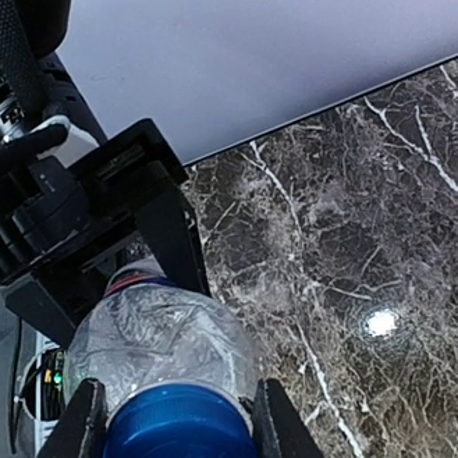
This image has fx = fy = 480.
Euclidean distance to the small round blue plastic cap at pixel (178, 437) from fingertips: 0.7 in
